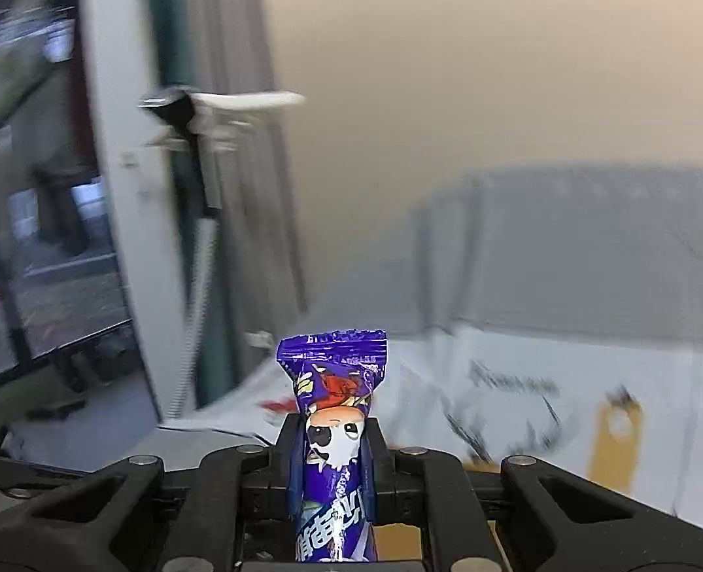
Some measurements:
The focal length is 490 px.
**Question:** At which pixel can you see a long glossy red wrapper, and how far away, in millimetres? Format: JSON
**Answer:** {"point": null, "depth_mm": null}

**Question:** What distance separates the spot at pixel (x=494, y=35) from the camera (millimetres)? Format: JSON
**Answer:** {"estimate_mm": 805}

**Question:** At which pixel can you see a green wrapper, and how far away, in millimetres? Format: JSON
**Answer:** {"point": null, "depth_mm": null}

